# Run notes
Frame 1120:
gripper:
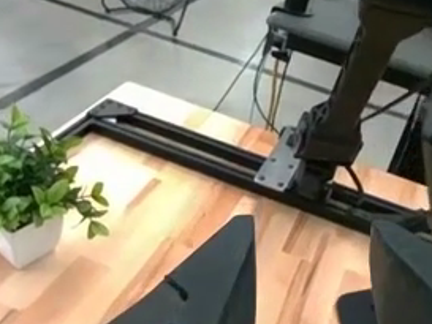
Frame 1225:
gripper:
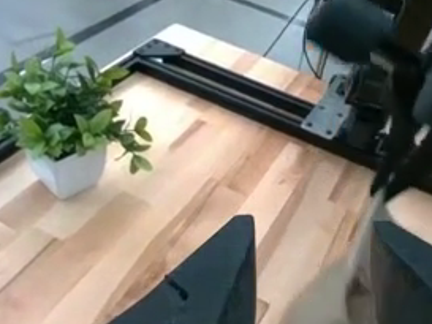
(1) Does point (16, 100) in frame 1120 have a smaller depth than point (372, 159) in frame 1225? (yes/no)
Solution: no
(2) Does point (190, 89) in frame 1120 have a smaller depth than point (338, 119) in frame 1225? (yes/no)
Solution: no
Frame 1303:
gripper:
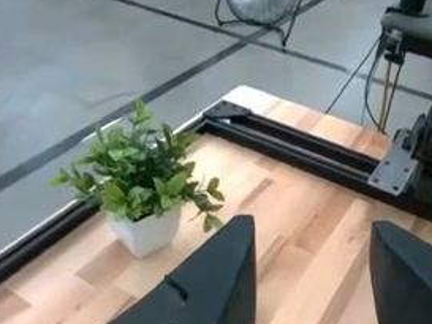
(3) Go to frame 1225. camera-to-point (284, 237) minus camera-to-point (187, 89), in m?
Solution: -0.20
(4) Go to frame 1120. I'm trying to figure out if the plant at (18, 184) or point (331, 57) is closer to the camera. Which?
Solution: plant at (18, 184)
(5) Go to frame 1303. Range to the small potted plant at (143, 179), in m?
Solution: 0.57
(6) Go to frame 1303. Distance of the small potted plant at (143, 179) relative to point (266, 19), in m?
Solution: 2.94
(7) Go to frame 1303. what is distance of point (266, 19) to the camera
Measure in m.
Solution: 3.32
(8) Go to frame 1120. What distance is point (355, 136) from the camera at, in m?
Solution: 0.66
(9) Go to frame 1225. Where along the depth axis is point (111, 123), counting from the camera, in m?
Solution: 0.56
